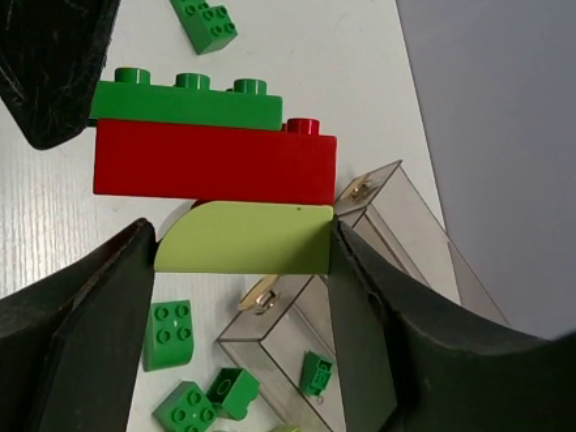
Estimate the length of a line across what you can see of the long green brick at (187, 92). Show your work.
True span ≈ 1.4 cm
Edge pixels: (186, 123), (189, 73)
Span in pixels = √((189 - 186)² + (123 - 73)²) = 50 px
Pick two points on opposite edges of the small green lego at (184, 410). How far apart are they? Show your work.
True span ≈ 3.6 cm
Edge pixels: (168, 395), (206, 430)
Span in pixels = √((206 - 168)² + (430 - 395)²) = 52 px
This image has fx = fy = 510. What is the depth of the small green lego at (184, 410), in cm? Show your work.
Distance = focal length × true span / span in pixels = 510 × 3.6 / 52 = 35.3 cm
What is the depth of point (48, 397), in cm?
7.5
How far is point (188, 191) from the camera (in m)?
0.132
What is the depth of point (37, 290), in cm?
9.3
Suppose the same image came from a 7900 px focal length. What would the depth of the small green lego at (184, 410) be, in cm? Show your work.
Distance = focal length × true span / span in pixels = 7900 × 3.6 / 52 = 546.9 cm
